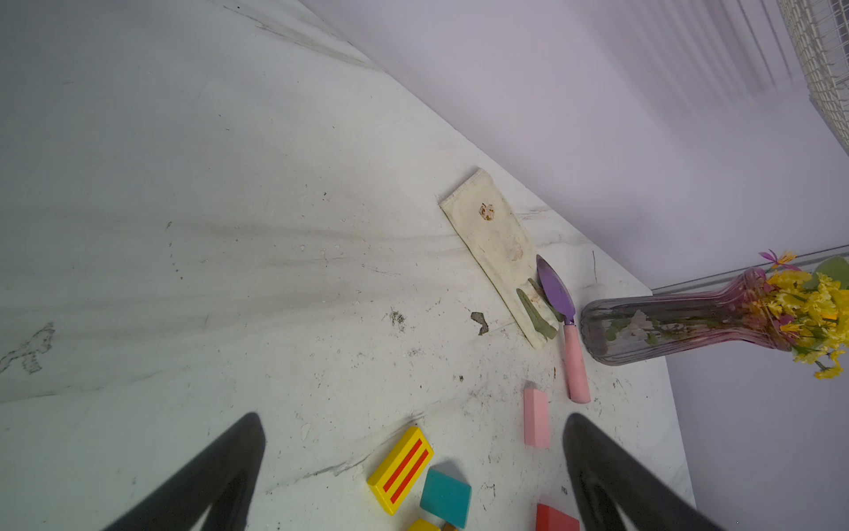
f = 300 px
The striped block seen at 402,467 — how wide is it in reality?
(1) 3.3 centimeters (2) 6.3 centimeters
1
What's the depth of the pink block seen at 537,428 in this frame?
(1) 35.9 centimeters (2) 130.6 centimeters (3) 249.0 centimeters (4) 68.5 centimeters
1
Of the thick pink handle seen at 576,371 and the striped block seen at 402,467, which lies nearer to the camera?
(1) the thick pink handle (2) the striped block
2
